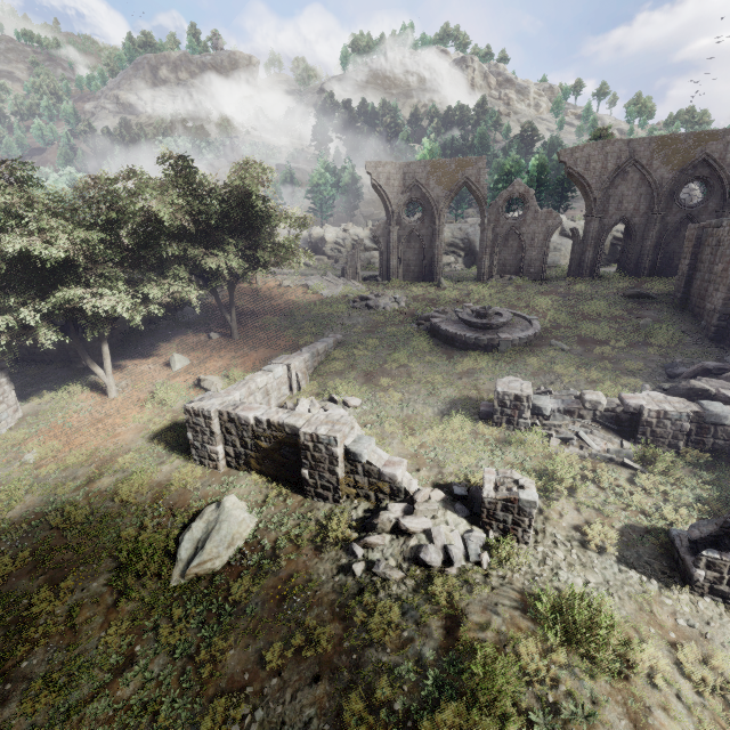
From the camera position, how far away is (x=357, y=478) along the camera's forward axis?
11203 mm

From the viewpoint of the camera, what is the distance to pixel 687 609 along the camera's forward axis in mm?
8102

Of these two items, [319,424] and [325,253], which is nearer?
[319,424]

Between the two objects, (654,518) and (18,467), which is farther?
(18,467)

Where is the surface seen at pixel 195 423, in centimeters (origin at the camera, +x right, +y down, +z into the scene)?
(-590, 205, 1271)

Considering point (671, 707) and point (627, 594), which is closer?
point (671, 707)

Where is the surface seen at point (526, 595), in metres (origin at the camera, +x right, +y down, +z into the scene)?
(3.57, 5.11, 8.07)

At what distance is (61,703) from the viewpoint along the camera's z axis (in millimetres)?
7371

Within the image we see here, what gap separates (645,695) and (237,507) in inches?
395

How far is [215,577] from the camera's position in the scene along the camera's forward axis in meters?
9.65

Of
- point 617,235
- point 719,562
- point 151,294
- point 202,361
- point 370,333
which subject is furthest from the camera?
point 617,235

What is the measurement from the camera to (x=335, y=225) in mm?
77750

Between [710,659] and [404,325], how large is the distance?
1870 cm

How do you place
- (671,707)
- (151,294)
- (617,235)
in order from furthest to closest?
(617,235)
(151,294)
(671,707)

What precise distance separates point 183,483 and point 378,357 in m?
11.1

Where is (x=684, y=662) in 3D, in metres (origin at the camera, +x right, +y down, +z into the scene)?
(6.27, 5.82, 7.15)

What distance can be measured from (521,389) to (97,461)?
16.2m

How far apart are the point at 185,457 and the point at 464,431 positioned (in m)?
10.5

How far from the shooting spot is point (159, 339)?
22.9 m

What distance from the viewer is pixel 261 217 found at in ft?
63.2

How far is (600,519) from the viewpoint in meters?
10.2

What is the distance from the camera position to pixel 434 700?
6426 mm

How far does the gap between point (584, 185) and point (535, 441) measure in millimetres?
24724
